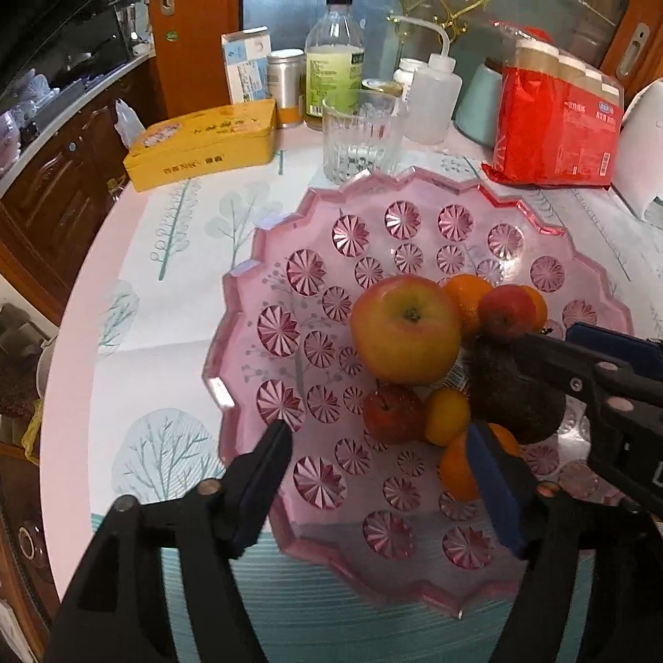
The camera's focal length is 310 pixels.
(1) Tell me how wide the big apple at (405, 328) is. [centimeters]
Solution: It measures about 6.2 cm.
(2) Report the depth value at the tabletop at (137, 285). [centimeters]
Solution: About 21.6 cm.
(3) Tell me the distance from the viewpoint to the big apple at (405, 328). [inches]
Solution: Somewhere near 6.3 in.
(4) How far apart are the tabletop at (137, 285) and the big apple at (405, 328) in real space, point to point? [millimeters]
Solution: Straight line: 236 mm.
